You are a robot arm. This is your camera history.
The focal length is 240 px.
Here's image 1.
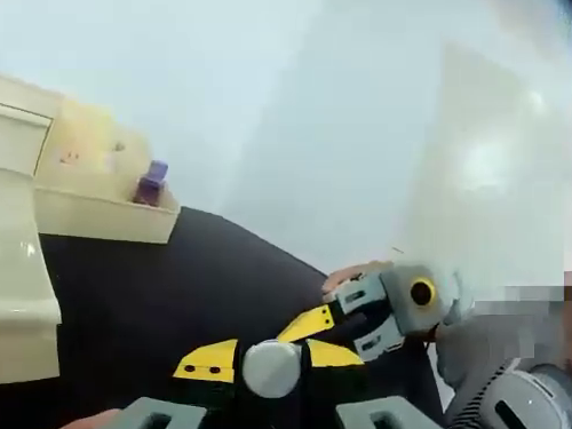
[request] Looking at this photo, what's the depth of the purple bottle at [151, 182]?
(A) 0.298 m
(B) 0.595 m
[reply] (A)
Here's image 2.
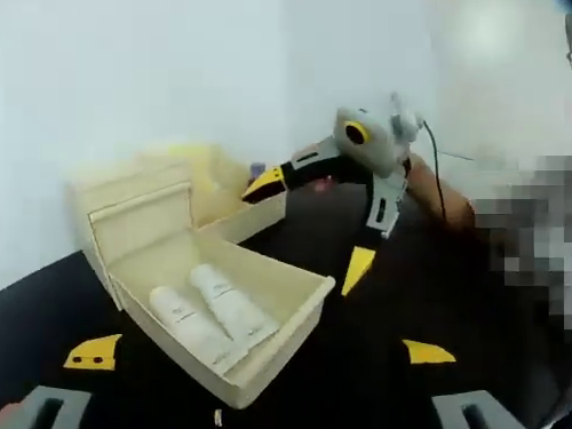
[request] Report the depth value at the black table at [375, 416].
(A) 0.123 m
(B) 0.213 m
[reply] (A)
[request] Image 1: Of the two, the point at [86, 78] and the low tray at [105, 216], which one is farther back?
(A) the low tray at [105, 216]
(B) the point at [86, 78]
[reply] (B)
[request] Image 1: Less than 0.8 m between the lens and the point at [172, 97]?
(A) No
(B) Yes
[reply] (B)
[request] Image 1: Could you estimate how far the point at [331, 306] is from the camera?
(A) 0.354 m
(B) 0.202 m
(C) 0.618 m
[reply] (B)
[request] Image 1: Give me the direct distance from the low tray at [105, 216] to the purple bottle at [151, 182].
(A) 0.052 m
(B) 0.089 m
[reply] (B)
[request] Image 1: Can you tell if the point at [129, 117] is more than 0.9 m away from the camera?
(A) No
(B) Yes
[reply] (A)
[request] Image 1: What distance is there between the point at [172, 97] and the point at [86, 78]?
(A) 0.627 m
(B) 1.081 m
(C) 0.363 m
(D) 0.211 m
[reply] (D)
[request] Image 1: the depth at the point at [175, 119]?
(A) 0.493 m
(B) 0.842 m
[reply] (A)
